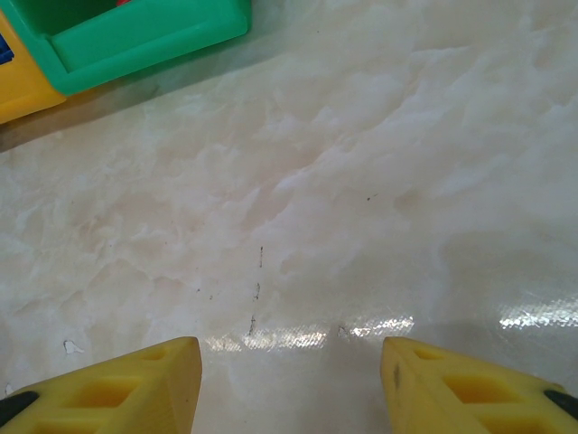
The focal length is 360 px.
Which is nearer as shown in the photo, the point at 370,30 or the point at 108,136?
the point at 370,30

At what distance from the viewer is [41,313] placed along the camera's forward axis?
0.209 metres

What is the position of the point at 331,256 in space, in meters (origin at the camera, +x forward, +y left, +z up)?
(0.148, -0.018, -0.015)

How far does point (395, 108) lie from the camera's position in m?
0.153

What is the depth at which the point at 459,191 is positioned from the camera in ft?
0.441

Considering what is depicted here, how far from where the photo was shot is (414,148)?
0.476ft

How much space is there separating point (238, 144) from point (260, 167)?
2.0 centimetres

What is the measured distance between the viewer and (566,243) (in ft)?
0.384

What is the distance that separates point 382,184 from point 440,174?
0.074ft

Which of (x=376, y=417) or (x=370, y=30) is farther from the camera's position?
(x=370, y=30)

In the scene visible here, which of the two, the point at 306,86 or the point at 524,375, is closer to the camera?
the point at 524,375

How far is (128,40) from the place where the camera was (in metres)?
0.177

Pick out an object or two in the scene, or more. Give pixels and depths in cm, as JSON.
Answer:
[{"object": "green bin", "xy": [144, 36], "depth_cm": 17.5}, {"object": "orange-yellow bin", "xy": [19, 90], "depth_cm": 20.9}]

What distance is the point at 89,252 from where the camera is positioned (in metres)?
0.205

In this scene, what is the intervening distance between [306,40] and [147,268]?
0.144 meters

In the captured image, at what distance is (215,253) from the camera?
0.561 feet

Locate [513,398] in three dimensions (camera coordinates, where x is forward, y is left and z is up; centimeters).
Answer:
(6.3, -4.0, -3.2)

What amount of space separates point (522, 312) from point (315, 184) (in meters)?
0.091
